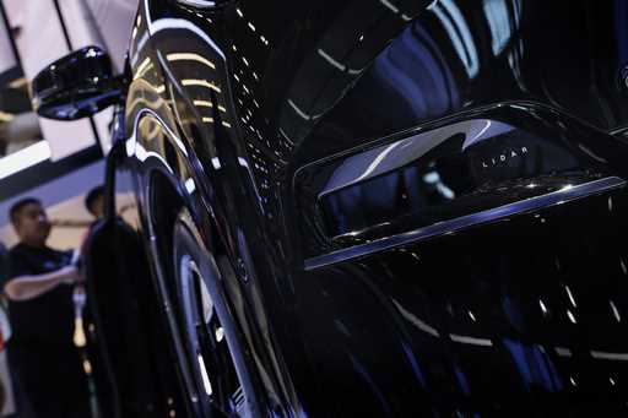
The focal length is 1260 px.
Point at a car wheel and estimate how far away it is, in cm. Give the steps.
Location: (207, 330)
Edges: (180, 212), (227, 416)
Span in the image = √((227 − 180)² + (416 − 212)²) = 209 px
Real span ≈ 52.4 cm
Depth = focal length × real span / span in the image = 1260 × 52.4 / 209 = 315.9 cm
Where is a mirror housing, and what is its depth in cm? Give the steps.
Location: (76, 86)
Edges: (33, 102), (112, 72)
Span in the image = √((112 − 33)² + (102 − 72)²) = 85 px
Real span ≈ 25.2 cm
Depth = focal length × real span / span in the image = 1260 × 25.2 / 85 = 373.6 cm
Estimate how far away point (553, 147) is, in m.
2.275
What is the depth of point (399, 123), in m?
2.375
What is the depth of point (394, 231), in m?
2.396
